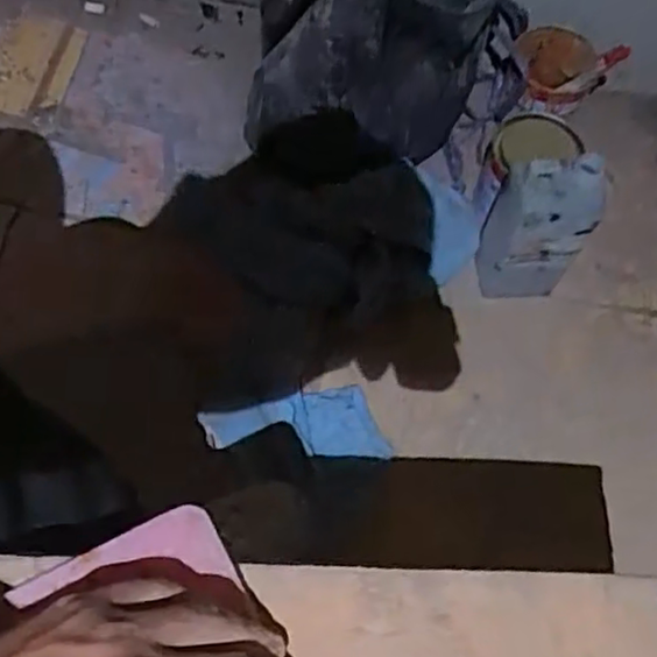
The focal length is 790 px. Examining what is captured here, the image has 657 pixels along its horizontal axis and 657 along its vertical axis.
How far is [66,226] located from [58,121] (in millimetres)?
156

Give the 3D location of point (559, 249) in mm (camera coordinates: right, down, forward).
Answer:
(249, -85, 851)

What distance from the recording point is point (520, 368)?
0.89m

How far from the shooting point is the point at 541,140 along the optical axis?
3.253 feet

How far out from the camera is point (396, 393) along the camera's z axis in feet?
2.94

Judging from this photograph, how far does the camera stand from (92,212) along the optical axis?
999mm

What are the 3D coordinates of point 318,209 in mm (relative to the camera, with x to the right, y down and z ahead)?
(-12, -143, 941)

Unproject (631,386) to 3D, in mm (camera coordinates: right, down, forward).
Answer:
(342, 65, 891)

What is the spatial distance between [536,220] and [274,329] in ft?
1.02

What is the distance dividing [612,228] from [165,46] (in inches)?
25.56

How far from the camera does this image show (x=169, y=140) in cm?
107.1

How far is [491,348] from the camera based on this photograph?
909mm

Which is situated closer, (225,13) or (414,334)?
(414,334)

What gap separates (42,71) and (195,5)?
0.23 metres

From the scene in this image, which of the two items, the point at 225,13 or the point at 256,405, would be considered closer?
the point at 256,405

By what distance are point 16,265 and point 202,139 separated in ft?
0.96

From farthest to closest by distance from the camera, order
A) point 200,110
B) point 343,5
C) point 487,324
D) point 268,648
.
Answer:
point 200,110, point 487,324, point 343,5, point 268,648

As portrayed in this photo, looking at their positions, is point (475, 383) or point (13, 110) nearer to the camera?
point (475, 383)

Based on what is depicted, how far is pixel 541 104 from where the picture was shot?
96.7cm

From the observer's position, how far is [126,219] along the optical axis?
983mm

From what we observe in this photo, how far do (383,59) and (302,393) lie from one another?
0.37 metres

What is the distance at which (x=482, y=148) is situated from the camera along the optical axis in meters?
1.01

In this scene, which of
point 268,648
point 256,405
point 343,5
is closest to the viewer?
point 268,648
